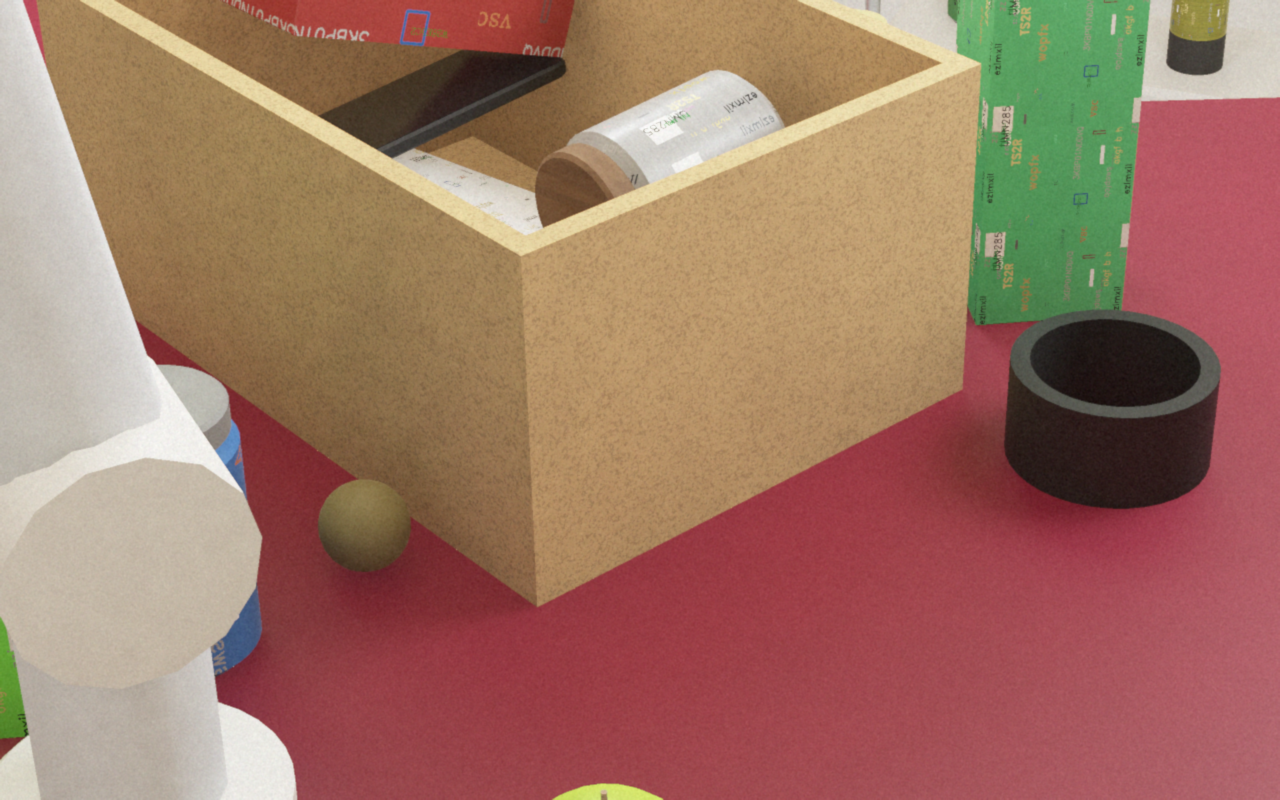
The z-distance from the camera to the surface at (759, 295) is 1126 millimetres.
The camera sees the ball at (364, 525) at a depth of 1110 millimetres.
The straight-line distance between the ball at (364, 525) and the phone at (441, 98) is 290 millimetres.
